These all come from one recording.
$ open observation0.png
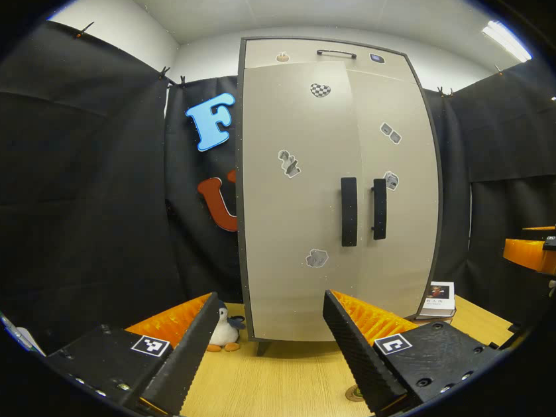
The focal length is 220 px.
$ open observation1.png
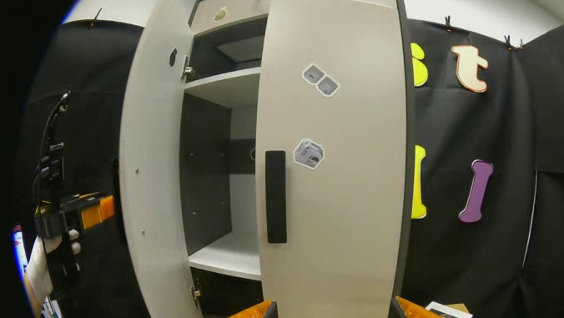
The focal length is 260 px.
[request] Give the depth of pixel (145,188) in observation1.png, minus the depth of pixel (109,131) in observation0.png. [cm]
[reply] -13.8 centimeters.
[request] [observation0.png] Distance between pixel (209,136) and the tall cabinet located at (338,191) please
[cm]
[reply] Roughly 88.1 centimeters.
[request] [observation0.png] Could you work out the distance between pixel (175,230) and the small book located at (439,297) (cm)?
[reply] Roughly 135.5 centimeters.
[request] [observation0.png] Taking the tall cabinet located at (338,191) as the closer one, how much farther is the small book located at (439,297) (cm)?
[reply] Roughly 17.9 centimeters.
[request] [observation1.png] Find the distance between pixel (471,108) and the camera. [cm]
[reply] Roughly 81.3 centimeters.
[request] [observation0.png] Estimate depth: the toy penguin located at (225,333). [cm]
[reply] Roughly 65.9 centimeters.
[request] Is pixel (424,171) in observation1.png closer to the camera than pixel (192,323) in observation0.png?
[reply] Nope.
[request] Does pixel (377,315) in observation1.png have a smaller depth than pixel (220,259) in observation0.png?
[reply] Yep.
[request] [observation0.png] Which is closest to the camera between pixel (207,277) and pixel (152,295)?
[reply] Pixel (152,295).
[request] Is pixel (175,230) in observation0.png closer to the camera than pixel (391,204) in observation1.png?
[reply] Nope.
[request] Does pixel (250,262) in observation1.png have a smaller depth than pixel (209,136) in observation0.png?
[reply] Yep.
